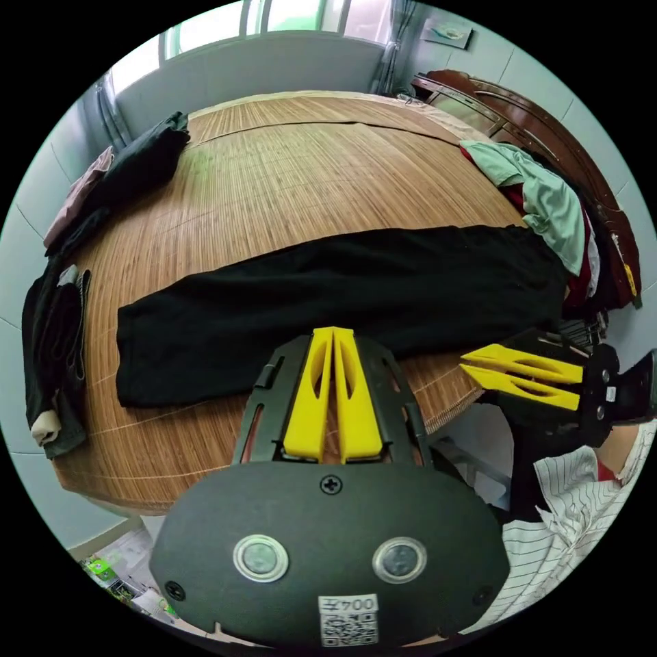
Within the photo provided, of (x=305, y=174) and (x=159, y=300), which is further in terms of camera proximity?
(x=305, y=174)

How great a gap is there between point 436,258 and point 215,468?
0.388m

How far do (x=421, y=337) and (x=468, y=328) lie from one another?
0.075 m

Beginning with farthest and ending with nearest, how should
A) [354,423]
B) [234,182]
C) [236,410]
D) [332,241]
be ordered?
[234,182] > [332,241] > [236,410] > [354,423]

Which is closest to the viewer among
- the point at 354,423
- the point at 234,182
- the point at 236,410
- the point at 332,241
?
the point at 354,423

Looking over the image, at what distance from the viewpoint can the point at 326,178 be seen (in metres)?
0.291

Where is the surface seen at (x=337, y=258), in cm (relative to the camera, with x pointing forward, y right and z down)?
(22.0, 0.8, -9.1)

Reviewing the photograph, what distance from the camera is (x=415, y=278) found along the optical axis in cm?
22.9

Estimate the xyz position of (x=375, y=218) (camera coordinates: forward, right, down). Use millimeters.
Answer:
(269, 71, -183)

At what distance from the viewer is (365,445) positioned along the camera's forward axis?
62mm

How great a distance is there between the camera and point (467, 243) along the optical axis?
26.2cm

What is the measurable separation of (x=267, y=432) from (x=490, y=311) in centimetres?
30.7

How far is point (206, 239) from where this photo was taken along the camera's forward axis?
0.233m

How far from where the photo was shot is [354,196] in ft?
0.923

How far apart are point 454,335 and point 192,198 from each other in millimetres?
492

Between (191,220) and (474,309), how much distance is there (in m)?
0.461

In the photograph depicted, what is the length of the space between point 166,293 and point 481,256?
19.29 inches

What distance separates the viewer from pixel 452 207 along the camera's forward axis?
0.318m

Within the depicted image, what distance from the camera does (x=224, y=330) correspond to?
0.631 ft

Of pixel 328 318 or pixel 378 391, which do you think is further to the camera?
pixel 328 318

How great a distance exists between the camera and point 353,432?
0.219 ft

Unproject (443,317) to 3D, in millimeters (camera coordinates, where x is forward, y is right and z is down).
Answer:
(216, 140, -22)
